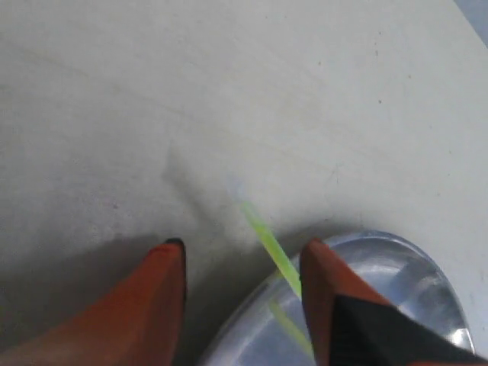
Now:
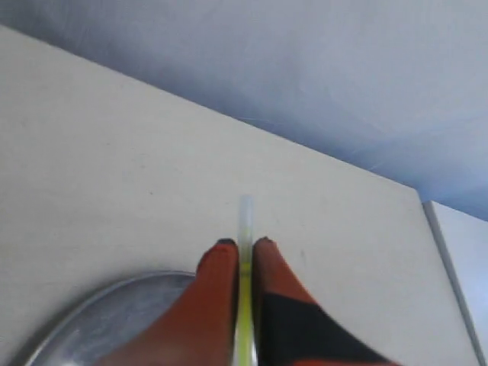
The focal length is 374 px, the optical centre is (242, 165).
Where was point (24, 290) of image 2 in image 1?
[225, 217]
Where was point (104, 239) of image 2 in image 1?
[331, 164]
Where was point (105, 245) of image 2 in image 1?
[331, 175]
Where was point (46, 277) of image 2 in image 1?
[255, 204]
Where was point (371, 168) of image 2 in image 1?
out of view
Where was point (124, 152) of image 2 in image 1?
[375, 30]
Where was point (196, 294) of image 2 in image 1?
on the gripper
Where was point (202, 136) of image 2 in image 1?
[451, 48]
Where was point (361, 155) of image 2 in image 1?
out of view
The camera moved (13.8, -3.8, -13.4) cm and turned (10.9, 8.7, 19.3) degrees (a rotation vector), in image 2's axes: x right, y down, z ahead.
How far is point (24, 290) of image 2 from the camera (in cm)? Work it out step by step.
In image 1: (225, 217)
Lens distortion: small
Without the rotation = (225, 217) rotated by (-10.9, -8.7, -19.3) degrees = (198, 305)
Shift in x = 198 - 24 = 174 px
Pixels from centre = 198 - 242 = -44 px
Depth = (focal length · move right - pixels from centre · move ahead) / shift = (374 · 13.8 - (-44) · (-13.4)) / 174 = (5161.2 - 589.6) / 174 = 4571.6 / 174 = 26.3 cm
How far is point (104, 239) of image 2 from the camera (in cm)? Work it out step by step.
In image 1: (331, 164)
Lens distortion: small
Without the rotation = (331, 164) rotated by (-10.9, -8.7, -19.3) degrees = (281, 214)
Shift in x = 281 - 104 = 177 px
Pixels from centre = 281 - 242 = 39 px
Depth = (focal length · move right - pixels from centre · move ahead) / shift = (374 · 13.8 - 39 · (-13.4)) / 177 = (5161.2 - (-522.6)) / 177 = 5683.8 / 177 = 32.1 cm
